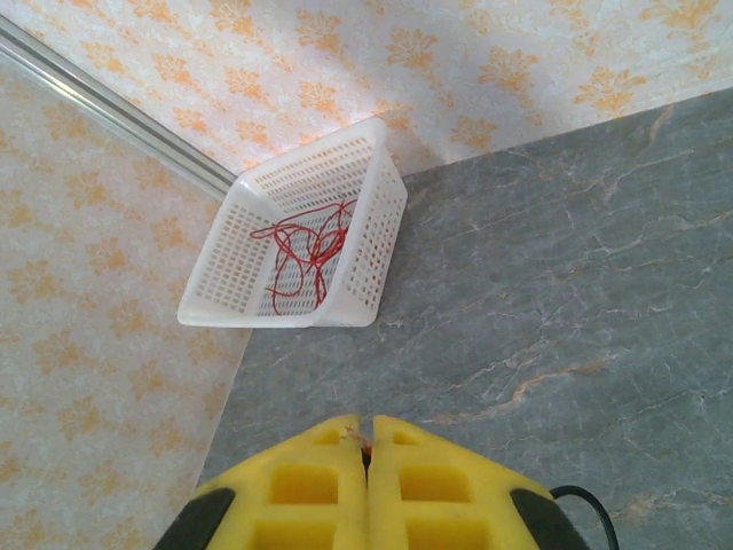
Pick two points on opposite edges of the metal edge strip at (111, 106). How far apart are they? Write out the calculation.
Real size ≈ 4.5 cm
Endpoints: (101, 122), (119, 95)
Size in pixels = √((119 − 101)² + (122 − 95)²) = 32 px
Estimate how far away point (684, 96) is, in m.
0.397
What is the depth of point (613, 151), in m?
0.423
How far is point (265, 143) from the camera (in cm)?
64.6
